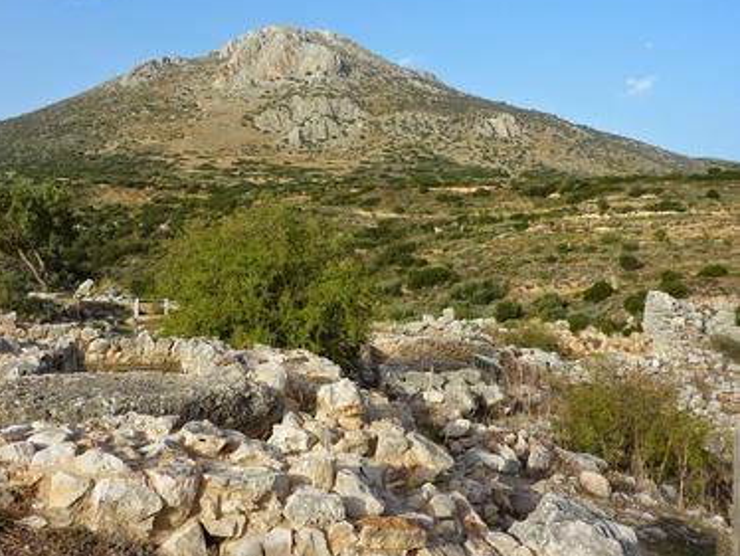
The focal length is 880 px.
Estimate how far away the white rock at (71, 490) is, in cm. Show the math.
Edge pixels: (48, 487), (89, 487)
True span ≈ 32.0 cm
Span in the image = 89 − 48 = 41 px
Distance = focal length × true span / span in the image = 880 × 32.0 / 41 = 686.8 cm
